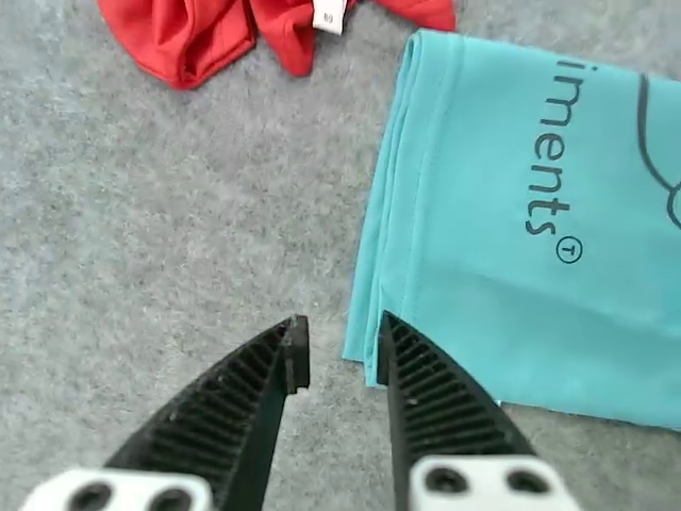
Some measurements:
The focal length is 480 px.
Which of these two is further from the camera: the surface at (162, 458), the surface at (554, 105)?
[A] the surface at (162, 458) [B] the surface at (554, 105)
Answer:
B
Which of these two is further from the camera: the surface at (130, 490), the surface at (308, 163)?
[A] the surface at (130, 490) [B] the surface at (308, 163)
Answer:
B
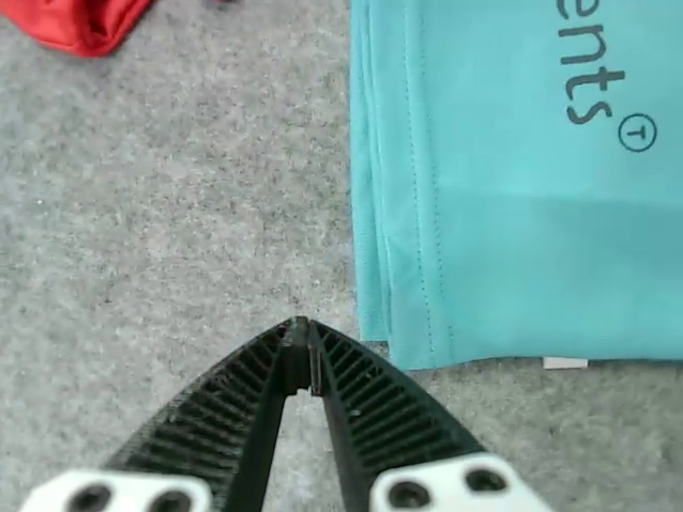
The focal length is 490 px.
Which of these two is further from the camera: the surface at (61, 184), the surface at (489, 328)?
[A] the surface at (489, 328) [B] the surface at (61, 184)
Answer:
B
